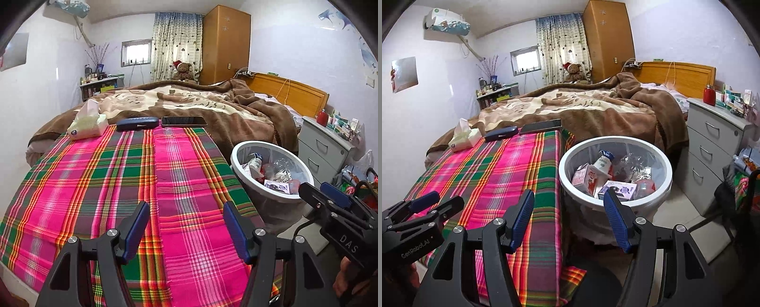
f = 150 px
The front-to-back separation from the pale carton at [620, 188] back to the tissue pack at [464, 138] is 20 cm.
The straight-line distance between the trash bin at [568, 163] and the pink carton at [587, 179] is 6 cm.
From where the picture was taken, the pink carton at [587, 179] is about 32 cm away.
From the lens, the trash bin at [568, 163] is about 33 cm away.
From the pale carton at [620, 188] to the point at [601, 185] it is 7 cm.
The range offset of the point at [504, 110] beyond the plaid cloth at [514, 165] is 91 cm.
distance from the blue cap at [607, 154] to the tissue pack at [464, 138] is roughly 53 cm
From the viewpoint of this photo, the blue cap at [607, 154] is 35 cm away.
